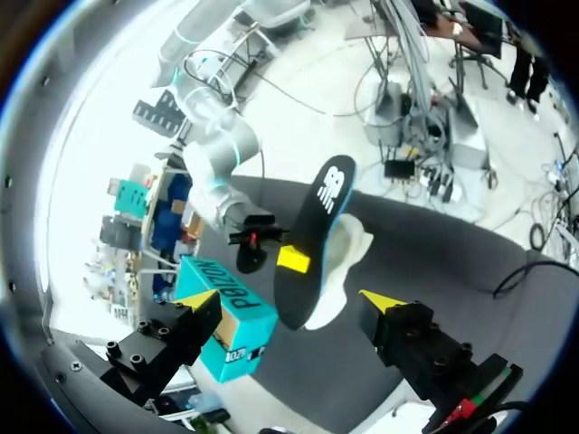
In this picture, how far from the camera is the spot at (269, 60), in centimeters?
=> 269.0 centimeters
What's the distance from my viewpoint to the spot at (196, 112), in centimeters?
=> 37.5 centimeters
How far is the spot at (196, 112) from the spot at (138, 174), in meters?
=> 2.692 meters
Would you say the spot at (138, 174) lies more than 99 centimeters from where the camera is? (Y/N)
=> Y
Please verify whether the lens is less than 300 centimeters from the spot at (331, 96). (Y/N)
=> Y
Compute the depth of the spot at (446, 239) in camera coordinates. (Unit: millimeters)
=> 321 millimeters
